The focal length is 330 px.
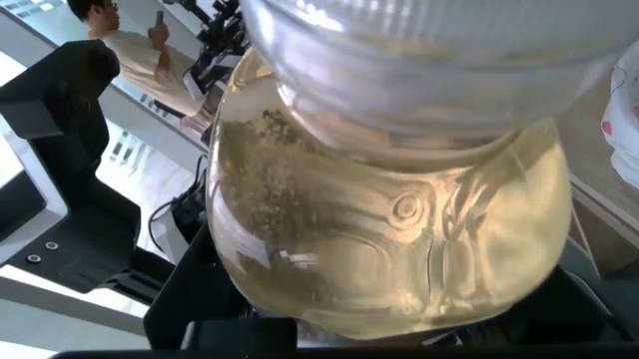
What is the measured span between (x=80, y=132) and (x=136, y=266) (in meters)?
0.140

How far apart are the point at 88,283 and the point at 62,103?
0.177 m

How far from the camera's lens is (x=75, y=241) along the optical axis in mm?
255

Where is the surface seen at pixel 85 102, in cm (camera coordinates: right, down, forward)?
(-14.6, -4.7, 20.2)

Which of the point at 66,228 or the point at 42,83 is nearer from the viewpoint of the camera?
the point at 42,83

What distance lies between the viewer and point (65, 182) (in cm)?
22.3

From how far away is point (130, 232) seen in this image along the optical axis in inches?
10.78

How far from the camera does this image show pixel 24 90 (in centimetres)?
17.3

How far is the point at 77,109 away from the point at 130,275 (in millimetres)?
168

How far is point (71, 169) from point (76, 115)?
5.1cm

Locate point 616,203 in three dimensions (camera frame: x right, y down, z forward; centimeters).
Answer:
(41.4, 3.7, 45.1)

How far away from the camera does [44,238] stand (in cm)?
24.5

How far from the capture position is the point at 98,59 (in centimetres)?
22.4

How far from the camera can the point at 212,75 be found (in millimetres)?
1585

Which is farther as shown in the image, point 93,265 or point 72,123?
point 93,265

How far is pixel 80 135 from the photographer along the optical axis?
0.213 m

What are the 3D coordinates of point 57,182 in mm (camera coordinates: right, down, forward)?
(-176, 4, 217)

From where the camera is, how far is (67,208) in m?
0.231

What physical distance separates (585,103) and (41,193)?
0.749 meters

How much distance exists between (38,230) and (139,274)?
88 millimetres
